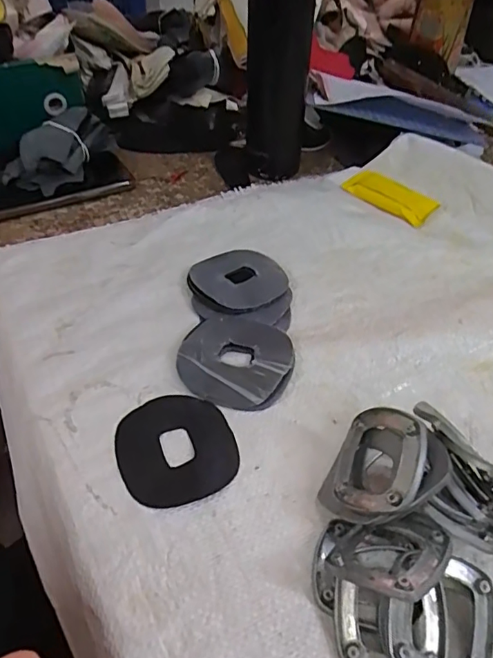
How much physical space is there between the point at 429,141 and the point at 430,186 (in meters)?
0.052

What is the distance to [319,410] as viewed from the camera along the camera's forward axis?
0.375 m

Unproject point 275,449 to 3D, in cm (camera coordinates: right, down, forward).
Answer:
(2.0, 8.3, 35.3)

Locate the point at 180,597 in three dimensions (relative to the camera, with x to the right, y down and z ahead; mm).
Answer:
(-36, 147, 283)

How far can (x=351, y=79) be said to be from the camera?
0.700 m

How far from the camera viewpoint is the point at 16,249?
0.478m

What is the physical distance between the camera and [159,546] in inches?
11.78

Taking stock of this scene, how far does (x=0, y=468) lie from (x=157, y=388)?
3.088 feet

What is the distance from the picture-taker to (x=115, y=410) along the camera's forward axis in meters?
0.363

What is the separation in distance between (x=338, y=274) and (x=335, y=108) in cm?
22.3

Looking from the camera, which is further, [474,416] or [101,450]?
[474,416]

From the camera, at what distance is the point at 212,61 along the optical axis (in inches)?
27.73

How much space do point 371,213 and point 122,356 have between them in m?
0.317

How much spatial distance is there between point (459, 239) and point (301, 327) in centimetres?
22.1

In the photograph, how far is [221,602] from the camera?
11.09 inches

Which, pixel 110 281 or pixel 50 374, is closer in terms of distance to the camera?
pixel 50 374

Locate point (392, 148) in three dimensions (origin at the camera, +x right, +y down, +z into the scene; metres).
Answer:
(0.173, -0.213, 0.609)

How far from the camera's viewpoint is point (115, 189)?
0.559m

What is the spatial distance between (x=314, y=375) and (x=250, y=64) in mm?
370

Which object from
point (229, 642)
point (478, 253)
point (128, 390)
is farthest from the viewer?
point (478, 253)

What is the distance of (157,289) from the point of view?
0.456 meters

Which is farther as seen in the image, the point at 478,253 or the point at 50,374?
the point at 478,253

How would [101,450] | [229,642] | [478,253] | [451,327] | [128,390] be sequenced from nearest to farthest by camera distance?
[229,642]
[101,450]
[128,390]
[451,327]
[478,253]
